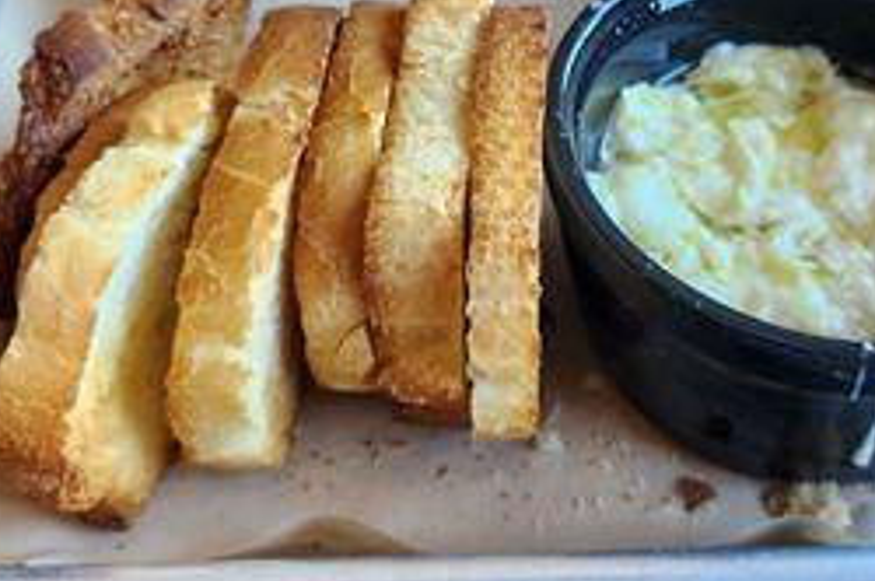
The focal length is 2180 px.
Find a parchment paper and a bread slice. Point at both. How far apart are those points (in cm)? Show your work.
Parchment paper: at (593, 453), depth ≈ 32.6 cm
Bread slice: at (250, 257), depth ≈ 31.3 cm
Offset across the image ≈ 5.8 cm
Depth offset = 32.6 - 31.3 = 1.3 cm
Distance = sqrt(offset across the image^2 + depth offset^2) = sqrt(5.8^2 + 1.3^2) = 5.9 cm
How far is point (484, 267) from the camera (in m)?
0.309
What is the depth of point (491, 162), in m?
0.319
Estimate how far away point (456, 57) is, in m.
0.336
